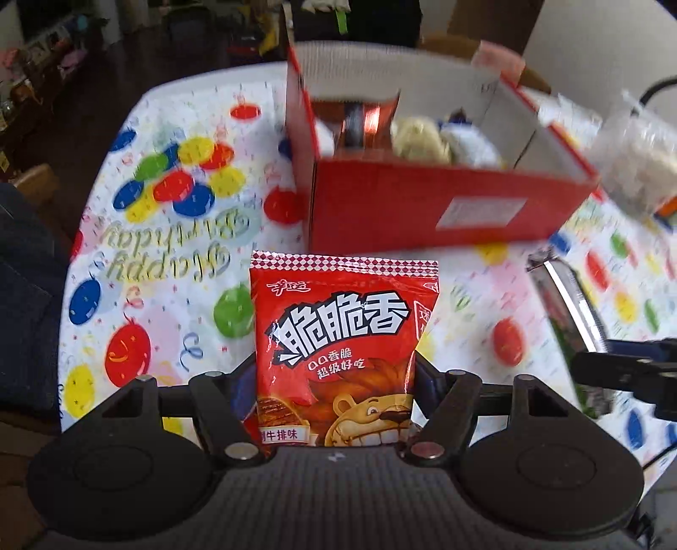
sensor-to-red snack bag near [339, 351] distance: 13.2 centimeters.
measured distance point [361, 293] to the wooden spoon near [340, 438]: Not in view.
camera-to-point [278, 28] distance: 144.9 centimeters.
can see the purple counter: Nope.
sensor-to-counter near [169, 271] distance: 24.2 centimeters.
